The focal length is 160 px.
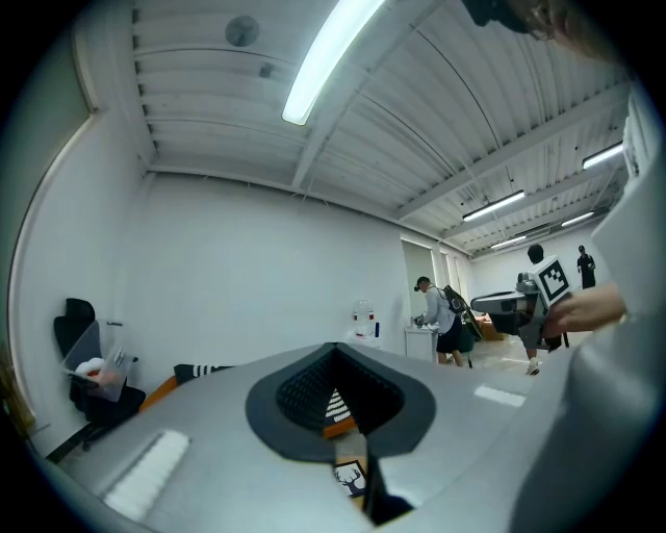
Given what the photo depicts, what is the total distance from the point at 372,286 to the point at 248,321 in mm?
1680

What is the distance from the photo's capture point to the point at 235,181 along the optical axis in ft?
5.44

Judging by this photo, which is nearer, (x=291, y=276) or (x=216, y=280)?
(x=216, y=280)

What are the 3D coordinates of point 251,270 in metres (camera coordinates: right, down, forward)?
(-0.877, 0.041, 1.545)

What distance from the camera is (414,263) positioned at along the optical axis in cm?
305.5

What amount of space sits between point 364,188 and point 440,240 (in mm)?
2795

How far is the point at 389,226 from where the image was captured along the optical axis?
2859 millimetres

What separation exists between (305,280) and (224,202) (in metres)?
1.34

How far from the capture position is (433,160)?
62.20 inches

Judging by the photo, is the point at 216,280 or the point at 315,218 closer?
the point at 216,280

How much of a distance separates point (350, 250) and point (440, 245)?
3.26 metres

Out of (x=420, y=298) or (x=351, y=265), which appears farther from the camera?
(x=420, y=298)

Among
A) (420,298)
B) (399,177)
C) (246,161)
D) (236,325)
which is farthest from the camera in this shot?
(420,298)

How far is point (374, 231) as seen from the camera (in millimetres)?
2600

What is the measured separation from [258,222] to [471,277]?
6.36 m

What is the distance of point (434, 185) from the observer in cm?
203.3

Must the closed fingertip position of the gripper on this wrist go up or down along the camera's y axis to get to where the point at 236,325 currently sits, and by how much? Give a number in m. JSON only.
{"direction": "down", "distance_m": 0.527}

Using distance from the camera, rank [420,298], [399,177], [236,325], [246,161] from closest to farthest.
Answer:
[236,325] < [246,161] < [399,177] < [420,298]

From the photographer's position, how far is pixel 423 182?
1995 millimetres

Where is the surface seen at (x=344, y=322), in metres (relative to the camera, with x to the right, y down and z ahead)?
(0.133, 0.710, 1.922)

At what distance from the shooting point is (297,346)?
1.57 m

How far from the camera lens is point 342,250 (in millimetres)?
2177

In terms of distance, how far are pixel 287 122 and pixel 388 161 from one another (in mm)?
1242

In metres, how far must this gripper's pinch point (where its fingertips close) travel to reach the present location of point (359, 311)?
1.85

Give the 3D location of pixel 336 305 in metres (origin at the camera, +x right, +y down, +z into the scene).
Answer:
(0.027, 0.492, 1.924)

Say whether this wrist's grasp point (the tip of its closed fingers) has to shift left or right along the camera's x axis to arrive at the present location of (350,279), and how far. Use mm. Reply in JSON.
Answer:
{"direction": "right", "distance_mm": 206}

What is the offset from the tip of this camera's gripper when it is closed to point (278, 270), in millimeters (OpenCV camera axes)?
(-631, -10, 1578)
